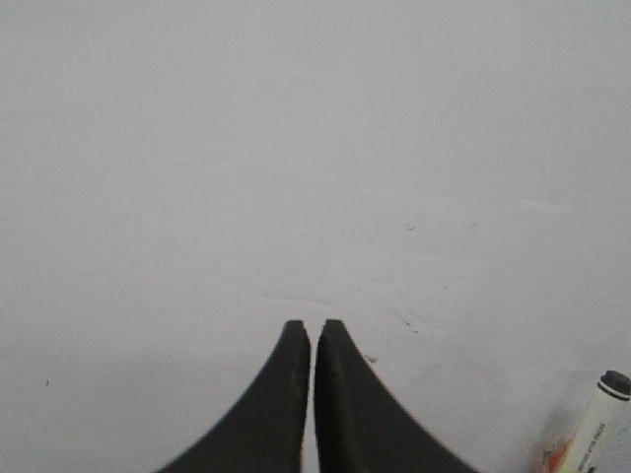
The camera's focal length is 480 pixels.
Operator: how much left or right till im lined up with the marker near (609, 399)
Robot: right by 5.8 in
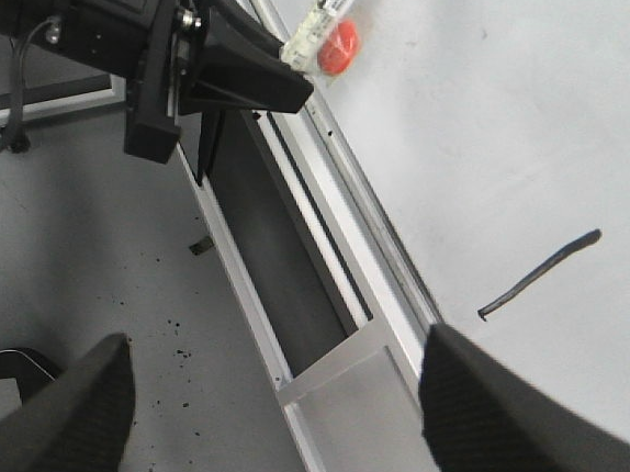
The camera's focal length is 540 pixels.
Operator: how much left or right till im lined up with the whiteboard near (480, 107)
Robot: right by 3.4 in
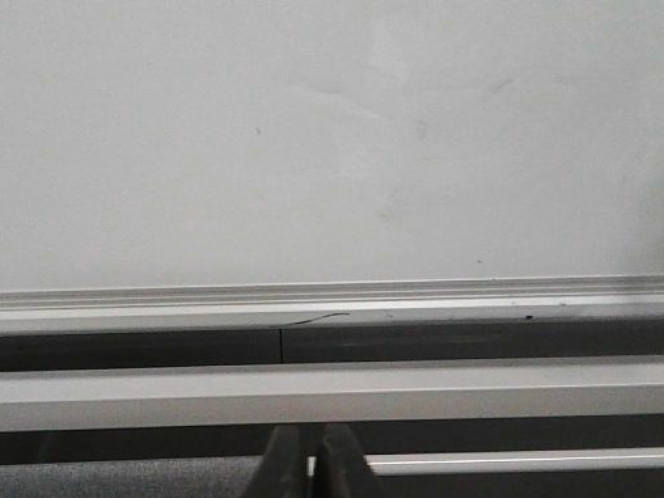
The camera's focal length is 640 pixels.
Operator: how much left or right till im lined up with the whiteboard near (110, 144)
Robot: left by 2.6 in
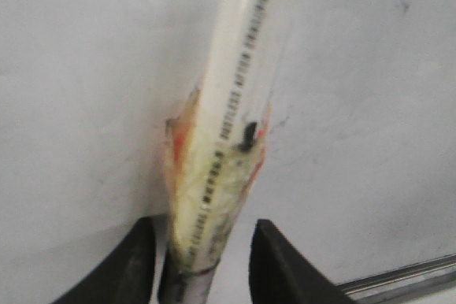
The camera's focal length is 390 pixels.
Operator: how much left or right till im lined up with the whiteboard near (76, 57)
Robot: left by 1.1 in
